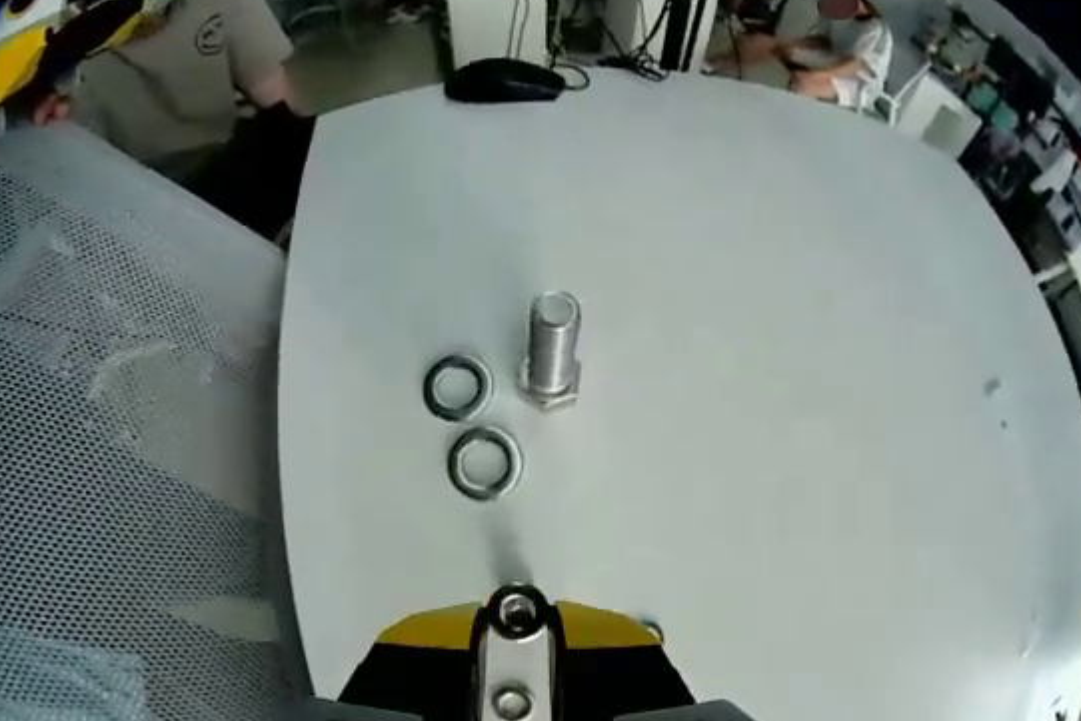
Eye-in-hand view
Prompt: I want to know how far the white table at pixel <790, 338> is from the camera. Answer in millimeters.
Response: Seen from the camera, the white table at pixel <790, 338> lies at a depth of 218 mm.

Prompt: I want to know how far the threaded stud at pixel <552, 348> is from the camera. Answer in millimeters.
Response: Seen from the camera, the threaded stud at pixel <552, 348> lies at a depth of 165 mm.

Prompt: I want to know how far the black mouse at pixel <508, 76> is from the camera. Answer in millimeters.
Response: Seen from the camera, the black mouse at pixel <508, 76> lies at a depth of 287 mm.

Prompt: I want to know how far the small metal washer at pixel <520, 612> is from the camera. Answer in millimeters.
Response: Seen from the camera, the small metal washer at pixel <520, 612> lies at a depth of 117 mm.

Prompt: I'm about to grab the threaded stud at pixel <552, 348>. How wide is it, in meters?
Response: The width of the threaded stud at pixel <552, 348> is 0.019 m.

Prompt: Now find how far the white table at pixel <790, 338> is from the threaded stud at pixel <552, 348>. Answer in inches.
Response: The 3D distance between the threaded stud at pixel <552, 348> and the white table at pixel <790, 338> comes to 6.8 in.

